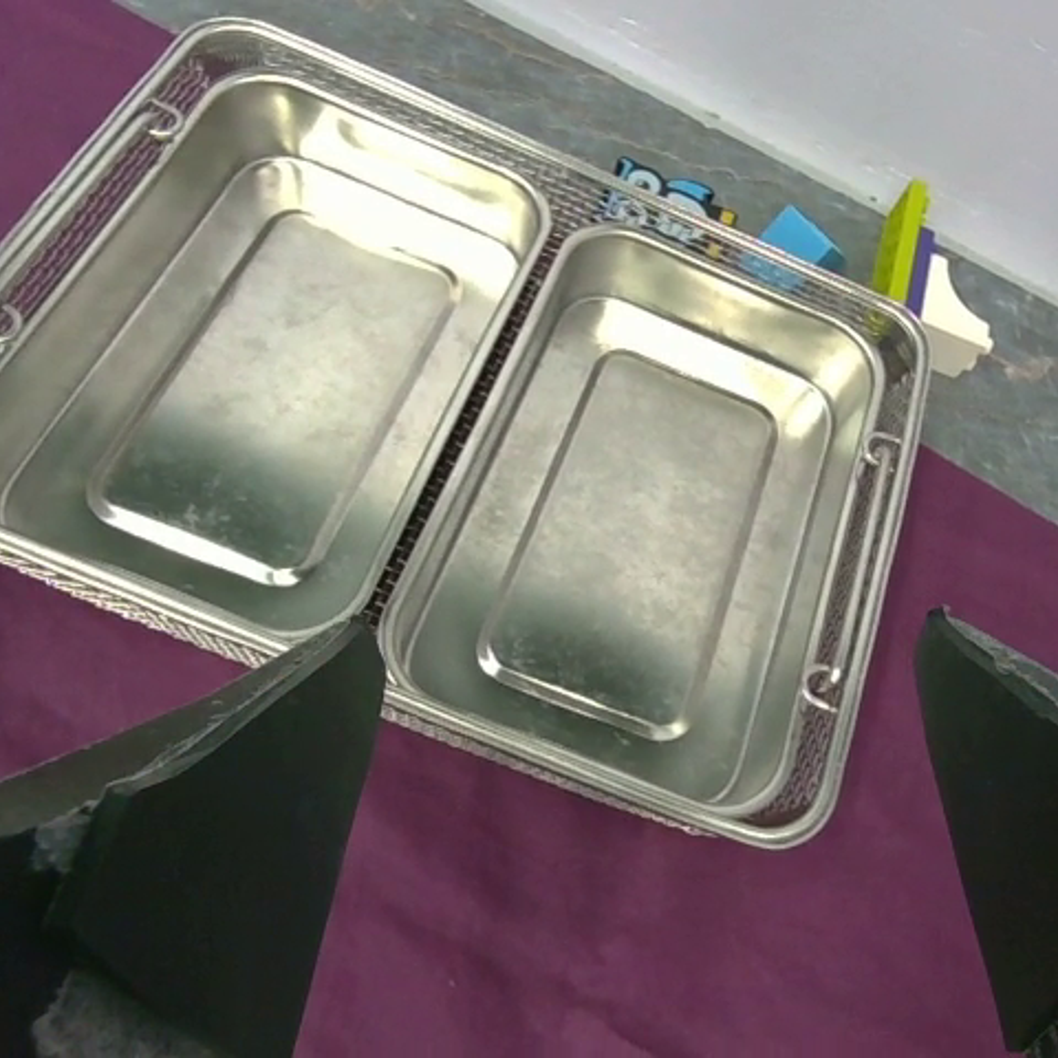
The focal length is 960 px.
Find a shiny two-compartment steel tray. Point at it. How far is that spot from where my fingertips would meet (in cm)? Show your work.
Where the fingertips would meet: pixel (646, 639), depth ~ 15.0 cm
Shiny two-compartment steel tray: pixel (314, 386), depth ~ 42.1 cm
Ahead = object depth - fingertip depth = 42.1 - 15.0 = 27.1 cm
Right of the fingertips ~ -15.0 cm
Down from the fingertips ~ -8.1 cm
Distance = sqrt(ahead**2 + right**2 + down**2) = sqrt(27.1**2 + (-15.0)**2 + (-8.1)**2) = 32.0 cm
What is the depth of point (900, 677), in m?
0.439
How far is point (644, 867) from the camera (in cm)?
37.7
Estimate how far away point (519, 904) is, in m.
0.361
